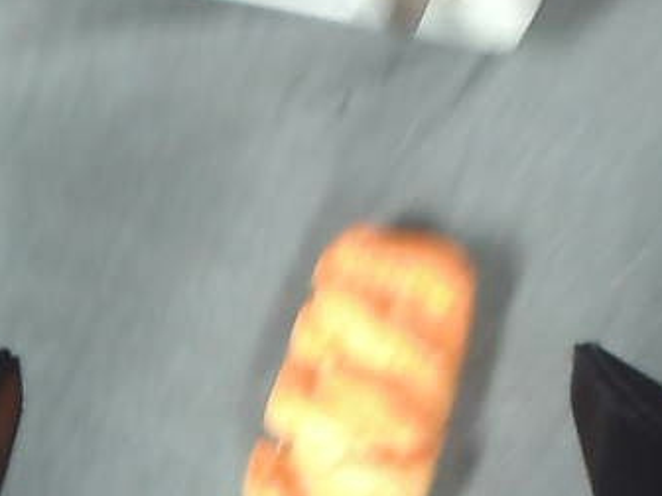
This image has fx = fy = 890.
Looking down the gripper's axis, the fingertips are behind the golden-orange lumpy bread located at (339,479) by 0.116 m.
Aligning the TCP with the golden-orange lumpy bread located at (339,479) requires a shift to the right.
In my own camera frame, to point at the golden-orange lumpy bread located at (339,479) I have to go down.
